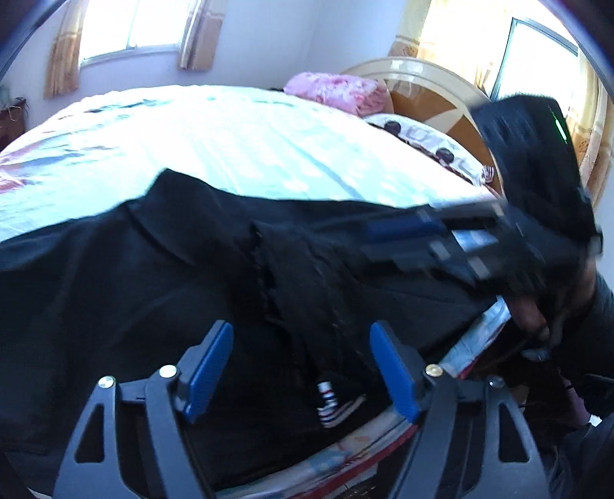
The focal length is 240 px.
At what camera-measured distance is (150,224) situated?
145mm

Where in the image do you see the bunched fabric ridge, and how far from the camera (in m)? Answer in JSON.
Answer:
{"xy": [307, 284], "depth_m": 0.155}

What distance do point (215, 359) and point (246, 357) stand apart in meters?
0.044

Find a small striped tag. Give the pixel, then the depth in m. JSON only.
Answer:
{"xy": [330, 403], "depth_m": 0.120}

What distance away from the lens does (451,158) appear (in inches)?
28.34

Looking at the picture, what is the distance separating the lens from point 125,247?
130mm

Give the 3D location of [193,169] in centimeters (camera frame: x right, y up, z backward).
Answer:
(-12.9, 11.3, -24.8)

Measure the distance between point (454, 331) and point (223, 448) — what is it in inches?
8.55

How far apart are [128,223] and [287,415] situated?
0.168m

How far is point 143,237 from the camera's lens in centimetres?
13.9

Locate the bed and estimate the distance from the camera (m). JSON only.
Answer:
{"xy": [215, 146], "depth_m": 0.315}

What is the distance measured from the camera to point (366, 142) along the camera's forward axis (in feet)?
1.914

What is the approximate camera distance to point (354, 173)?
35.4 centimetres

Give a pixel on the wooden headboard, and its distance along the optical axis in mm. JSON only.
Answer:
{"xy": [434, 96], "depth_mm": 920}

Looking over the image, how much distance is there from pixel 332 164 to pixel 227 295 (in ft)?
0.990

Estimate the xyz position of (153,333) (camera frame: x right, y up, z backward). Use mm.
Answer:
(-84, -41, -112)

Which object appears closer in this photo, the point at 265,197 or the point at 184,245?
the point at 184,245

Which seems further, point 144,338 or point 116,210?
point 116,210

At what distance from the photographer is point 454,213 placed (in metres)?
0.148

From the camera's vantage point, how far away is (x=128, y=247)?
0.431 ft

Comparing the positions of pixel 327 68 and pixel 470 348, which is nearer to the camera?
pixel 470 348
